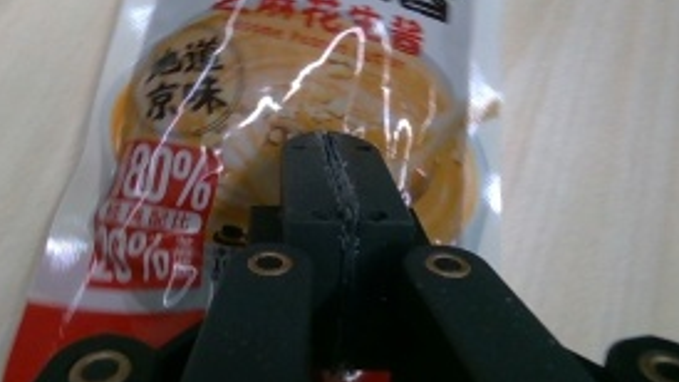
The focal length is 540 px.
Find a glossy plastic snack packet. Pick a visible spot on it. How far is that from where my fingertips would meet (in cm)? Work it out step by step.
Where the fingertips would meet: at (323, 179), depth: about 11.4 cm
Glossy plastic snack packet: at (308, 23), depth: about 11.2 cm
Forward = object depth - fingertip depth = 11.2 - 11.4 = -0.2 cm
Right of the fingertips: about -0.3 cm
Down from the fingertips: about -3.3 cm
Distance = sqrt(forward^2 + right^2 + down^2) = sqrt((-0.2)^2 + (-0.3)^2 + (-3.3)^2) = 3.3 cm
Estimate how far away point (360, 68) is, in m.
0.11
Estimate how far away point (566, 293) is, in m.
0.12
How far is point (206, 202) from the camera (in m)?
0.10
